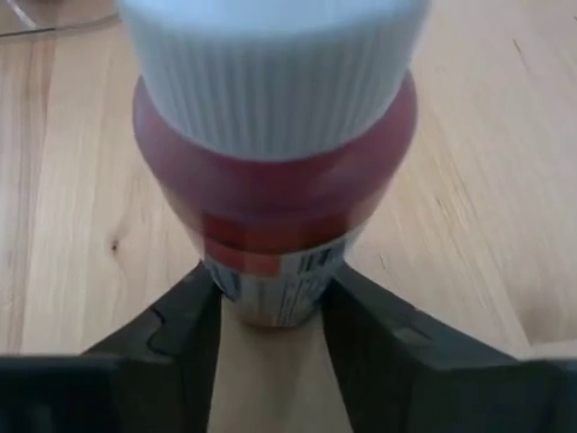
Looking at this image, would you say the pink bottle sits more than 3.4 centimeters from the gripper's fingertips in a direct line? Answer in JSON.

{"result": true}

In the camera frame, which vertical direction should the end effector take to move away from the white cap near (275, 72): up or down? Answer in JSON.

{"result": "down"}

